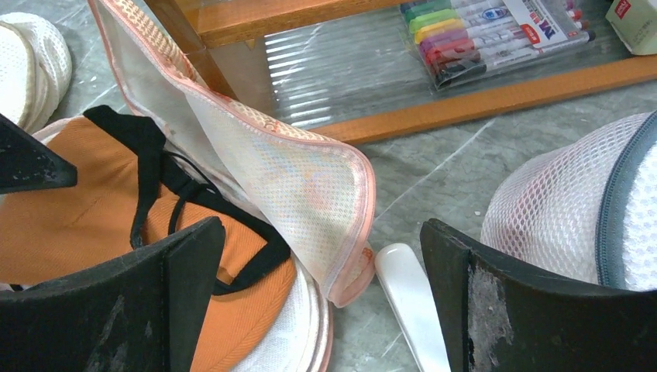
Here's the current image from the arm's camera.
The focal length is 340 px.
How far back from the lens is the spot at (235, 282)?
approx. 23.9 centimeters
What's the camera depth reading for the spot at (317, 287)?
approx. 24.1 centimeters
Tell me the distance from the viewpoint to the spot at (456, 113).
approx. 27.4 centimeters
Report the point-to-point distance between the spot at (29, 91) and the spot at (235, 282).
approx. 27.9 centimeters
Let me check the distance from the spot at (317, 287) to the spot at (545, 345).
approx. 19.2 centimeters
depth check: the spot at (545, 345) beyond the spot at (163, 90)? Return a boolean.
false
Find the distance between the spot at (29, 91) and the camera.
approx. 31.4 centimeters
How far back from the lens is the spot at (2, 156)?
approx. 18.4 centimeters
